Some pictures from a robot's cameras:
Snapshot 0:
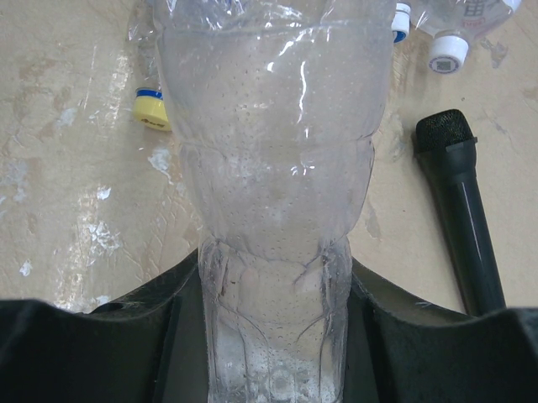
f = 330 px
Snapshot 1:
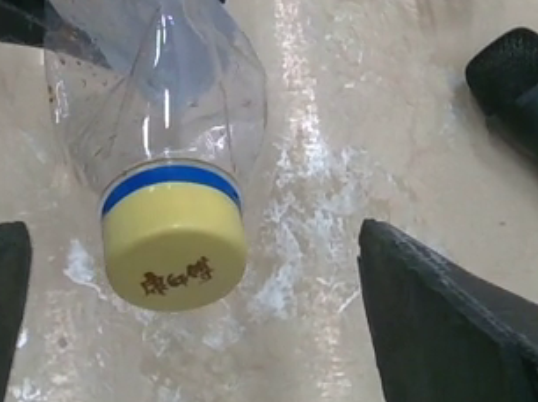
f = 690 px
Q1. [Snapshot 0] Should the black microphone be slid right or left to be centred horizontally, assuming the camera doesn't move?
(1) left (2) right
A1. (1)

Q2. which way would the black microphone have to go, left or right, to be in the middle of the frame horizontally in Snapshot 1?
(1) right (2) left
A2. (2)

